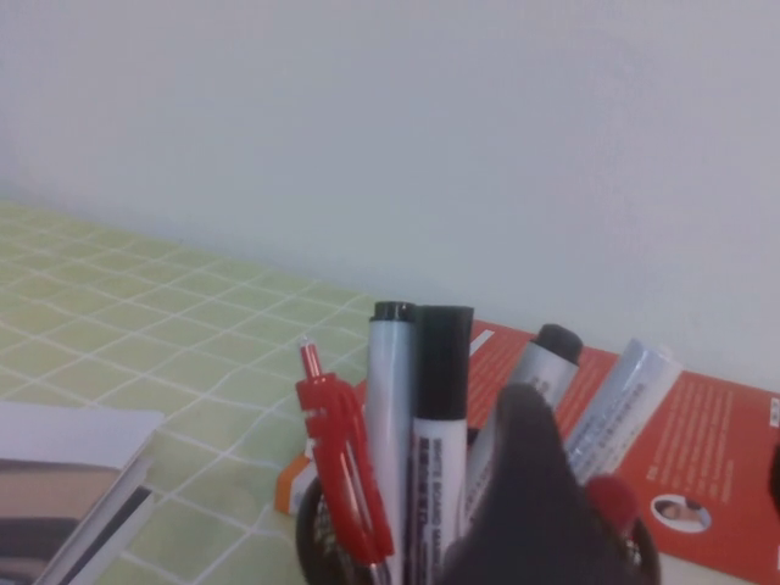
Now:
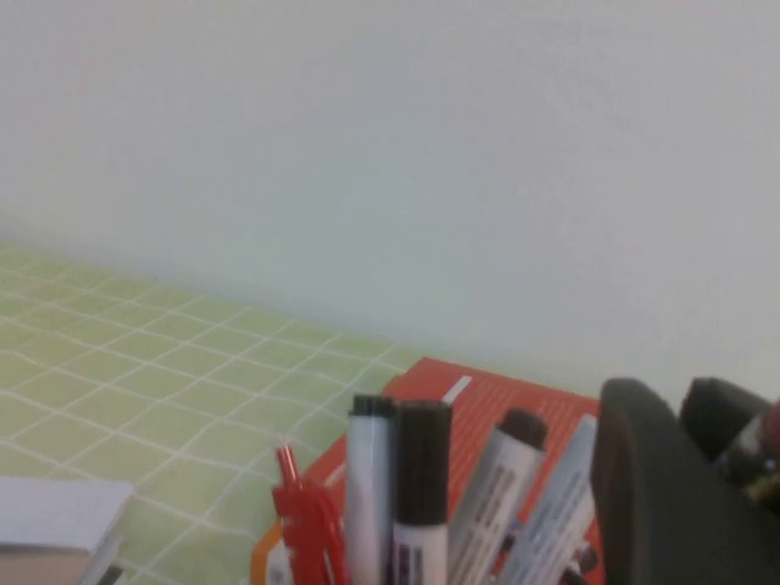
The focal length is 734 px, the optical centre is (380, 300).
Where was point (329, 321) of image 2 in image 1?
[352, 283]
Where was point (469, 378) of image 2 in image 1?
[492, 332]
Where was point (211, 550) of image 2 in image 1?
[236, 480]
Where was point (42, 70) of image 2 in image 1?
[74, 32]
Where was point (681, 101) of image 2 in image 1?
[712, 57]
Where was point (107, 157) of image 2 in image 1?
[137, 119]
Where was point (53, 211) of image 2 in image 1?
[82, 174]
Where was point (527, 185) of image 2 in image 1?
[554, 144]
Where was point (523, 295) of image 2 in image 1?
[547, 256]
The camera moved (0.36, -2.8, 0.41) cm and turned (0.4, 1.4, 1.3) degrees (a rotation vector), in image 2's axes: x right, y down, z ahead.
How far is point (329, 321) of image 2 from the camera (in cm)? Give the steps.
Match in image 1: (352, 283)
Lens distortion: small
Without the rotation = (352, 283) rotated by (-0.4, -1.4, -1.3) degrees = (334, 289)
Disparity in y = 289 − 321 = -32 px
Pixels from centre = 289 − 300 = -11 px
Depth = (focal length × move down − pixels from centre × move ahead) ÷ disparity = (734 × (-2.8) − (-11) × 0.41) ÷ (-32) = (-2055.2 − (-4.51)) ÷ (-32) = -2050.69 ÷ (-32) = 64.1 cm
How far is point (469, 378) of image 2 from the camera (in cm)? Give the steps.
Match in image 1: (492, 332)
Lens distortion: small
Without the rotation = (492, 332) rotated by (-0.4, -1.4, -1.3) degrees = (474, 335)
Disparity in y = 335 − 378 = -43 px
Pixels from centre = 335 − 300 = 35 px
Depth = (focal length × move down − pixels from centre × move ahead) ÷ disparity = (734 × (-2.8) − 35 × 0.41) ÷ (-43) = (-2055.2 − 14.35) ÷ (-43) = -2069.55 ÷ (-43) = 48.1 cm
